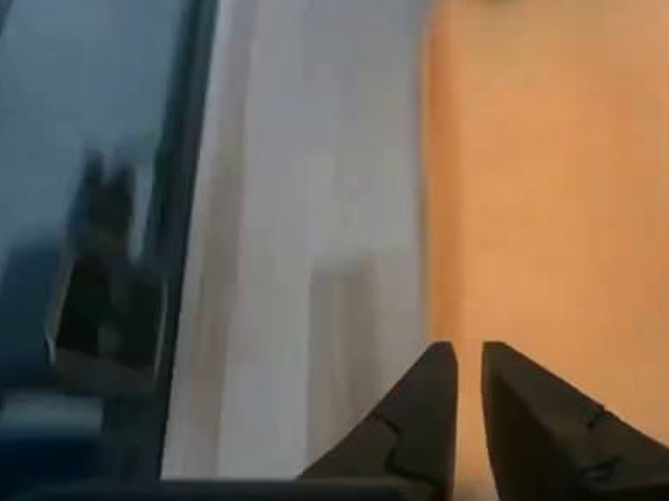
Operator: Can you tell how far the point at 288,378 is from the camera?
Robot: 19.5 centimeters.
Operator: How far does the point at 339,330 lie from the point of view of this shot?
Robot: 19.5 centimeters.
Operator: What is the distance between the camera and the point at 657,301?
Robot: 15.9 centimeters.
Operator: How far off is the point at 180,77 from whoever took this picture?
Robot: 28.5 centimeters.
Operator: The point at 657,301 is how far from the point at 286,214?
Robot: 13.8 centimeters.
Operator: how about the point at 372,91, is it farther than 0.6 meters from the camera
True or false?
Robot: False.
